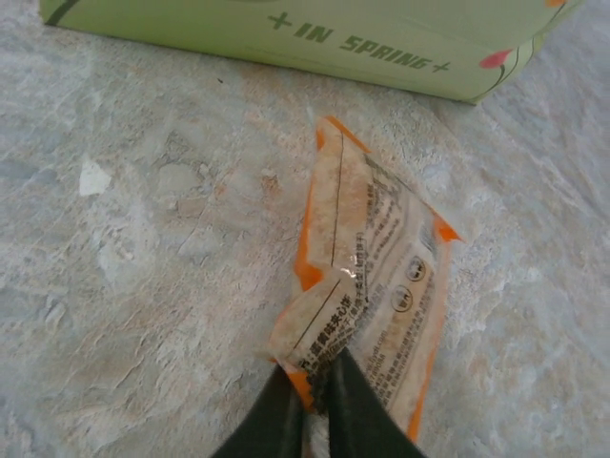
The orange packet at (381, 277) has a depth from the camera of 10.3 cm.
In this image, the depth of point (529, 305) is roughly 16.8 cm.
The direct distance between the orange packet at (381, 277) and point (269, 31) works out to 8.8 cm.
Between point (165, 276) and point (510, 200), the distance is 17.2 cm.
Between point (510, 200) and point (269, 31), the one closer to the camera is point (269, 31).
